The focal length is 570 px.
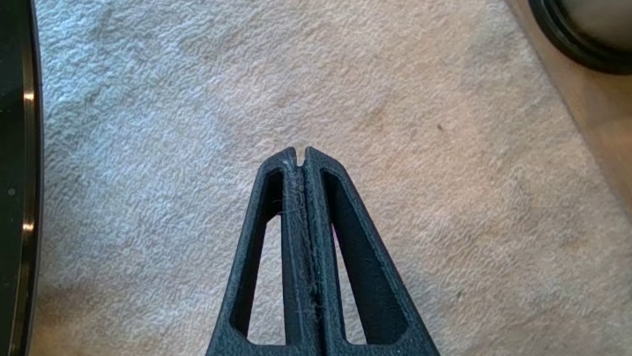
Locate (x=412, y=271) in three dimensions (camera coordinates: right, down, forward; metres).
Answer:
(0.106, 0.108, 0.668)

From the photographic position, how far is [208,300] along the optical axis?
639mm

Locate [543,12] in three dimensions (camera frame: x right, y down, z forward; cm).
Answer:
(25.9, -18.9, 70.7)

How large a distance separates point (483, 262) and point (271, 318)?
0.251 m

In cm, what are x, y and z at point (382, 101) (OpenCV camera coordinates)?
(7.3, -8.6, 68.4)

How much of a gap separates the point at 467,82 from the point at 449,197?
13.7 cm

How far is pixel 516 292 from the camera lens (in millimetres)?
682

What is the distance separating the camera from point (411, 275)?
26.29 inches

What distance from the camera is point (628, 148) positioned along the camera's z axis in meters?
0.722

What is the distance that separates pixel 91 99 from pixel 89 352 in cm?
28.7

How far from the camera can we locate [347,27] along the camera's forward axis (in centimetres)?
68.8

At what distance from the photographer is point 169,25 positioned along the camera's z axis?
0.659m

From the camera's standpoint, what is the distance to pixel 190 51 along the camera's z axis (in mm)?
659

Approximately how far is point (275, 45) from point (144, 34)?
5.94 inches

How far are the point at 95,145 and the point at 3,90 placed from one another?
17.80 inches

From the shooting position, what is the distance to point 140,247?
0.630 meters

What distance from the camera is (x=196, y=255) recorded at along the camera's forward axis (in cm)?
63.8

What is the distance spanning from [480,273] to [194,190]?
0.340m
